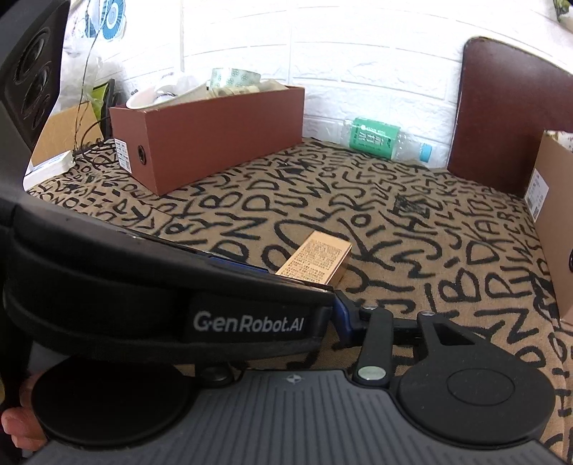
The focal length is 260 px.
- Hey, which is nearer the camera, the spot at pixel (374, 169) or the spot at pixel (424, 243)?
= spot at pixel (424, 243)
- farther from camera: the spot at pixel (377, 48) or the spot at pixel (146, 211)?
= spot at pixel (377, 48)
- What's the distance from my viewpoint to the spot at pixel (189, 114) (mm)? Digits only.
= 272
- Identify the one closer to the camera: the spot at pixel (424, 293) or the spot at pixel (361, 83).
= spot at pixel (424, 293)
- I'm wondering how far the spot at pixel (361, 83) is from the spot at pixel (374, 169). Answer in mm. Digits only.
= 177
